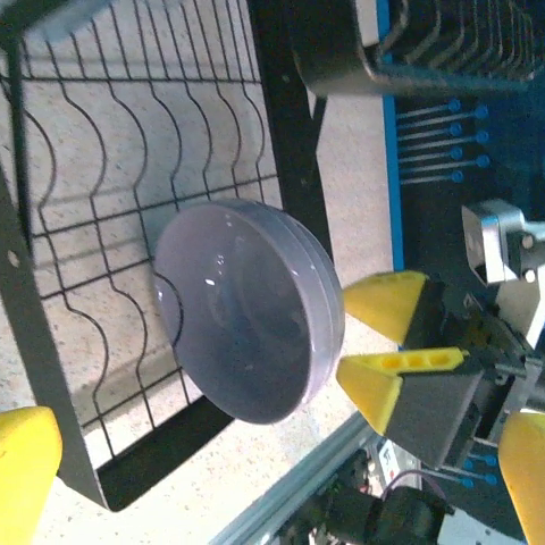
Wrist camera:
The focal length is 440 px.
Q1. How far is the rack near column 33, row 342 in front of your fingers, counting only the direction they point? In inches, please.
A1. 4.9 in.

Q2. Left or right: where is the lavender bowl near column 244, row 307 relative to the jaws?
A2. Left.

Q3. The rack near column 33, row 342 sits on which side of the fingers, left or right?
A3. Left.

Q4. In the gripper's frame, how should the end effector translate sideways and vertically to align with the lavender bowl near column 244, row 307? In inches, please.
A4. 1.0 in to the left and 4.4 in down.

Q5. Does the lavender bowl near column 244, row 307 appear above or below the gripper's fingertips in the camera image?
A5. Above.

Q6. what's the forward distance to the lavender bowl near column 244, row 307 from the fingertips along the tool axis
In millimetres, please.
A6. 231 mm.

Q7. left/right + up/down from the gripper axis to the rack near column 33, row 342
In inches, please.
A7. 5.2 in to the left and 2.7 in down.

